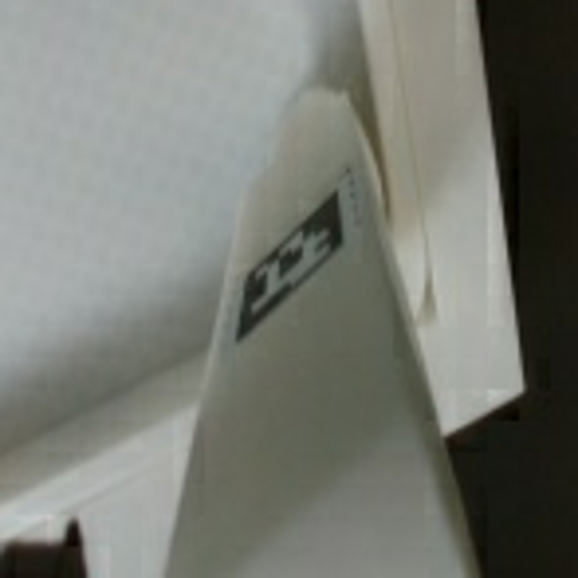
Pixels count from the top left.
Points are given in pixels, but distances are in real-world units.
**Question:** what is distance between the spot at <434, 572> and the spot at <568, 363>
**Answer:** In the real scene, the spot at <434, 572> and the spot at <568, 363> are separated by 158 millimetres, point to point.

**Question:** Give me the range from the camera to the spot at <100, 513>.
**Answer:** Measured from the camera, the spot at <100, 513> is 188 millimetres away.

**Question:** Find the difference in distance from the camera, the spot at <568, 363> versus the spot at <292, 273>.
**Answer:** The range offset of the spot at <568, 363> beyond the spot at <292, 273> is 97 millimetres.

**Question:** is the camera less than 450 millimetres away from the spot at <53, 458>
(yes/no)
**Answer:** yes

